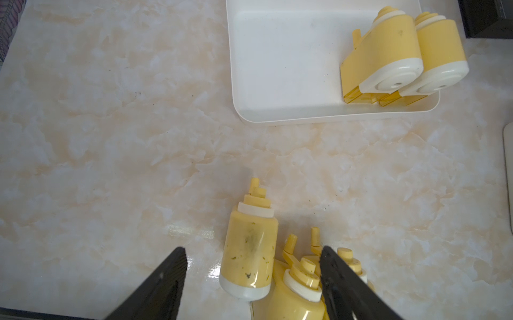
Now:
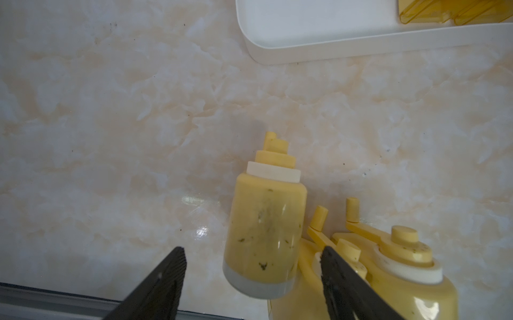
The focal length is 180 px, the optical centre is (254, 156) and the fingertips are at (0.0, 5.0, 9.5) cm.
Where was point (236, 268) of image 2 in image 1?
[229, 278]
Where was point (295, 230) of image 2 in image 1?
[270, 250]
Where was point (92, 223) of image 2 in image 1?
[104, 251]
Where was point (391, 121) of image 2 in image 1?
[342, 169]
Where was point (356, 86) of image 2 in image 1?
[317, 143]
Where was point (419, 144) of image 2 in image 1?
[362, 186]
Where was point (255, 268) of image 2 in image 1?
[243, 277]
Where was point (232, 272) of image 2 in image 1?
[226, 281]
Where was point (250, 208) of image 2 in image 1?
[240, 235]
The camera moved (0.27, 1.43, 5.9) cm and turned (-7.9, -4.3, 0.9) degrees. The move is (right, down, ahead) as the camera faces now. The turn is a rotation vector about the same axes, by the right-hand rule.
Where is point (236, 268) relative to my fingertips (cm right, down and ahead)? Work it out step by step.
Match in image 1: (229, 278)
Lens distortion: small, but non-square pixels can throw off triangulation
Estimated depth ~ 9.9 cm
Right of the camera ~ -1.0 cm
Down from the camera ~ 5.8 cm
From the fingertips = (right, down, depth) - fingertips = (-1.0, 5.8, 9.9) - (0.0, 5.0, 9.5) = (-1.0, 0.8, 0.4) cm
Between the fingers? yes
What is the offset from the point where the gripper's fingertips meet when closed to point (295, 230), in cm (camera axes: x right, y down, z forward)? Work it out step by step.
Match in image 1: (270, 250)
Lens distortion: small, but non-square pixels can throw off triangulation
Estimated depth ~ 10.3 cm
Right of the camera ~ 2.4 cm
Down from the camera ~ 4.0 cm
From the fingertips = (right, down, depth) - fingertips = (2.4, 4.0, 10.3) - (0.0, 5.0, 9.5) = (2.4, -1.0, 0.8) cm
Between the fingers? maybe
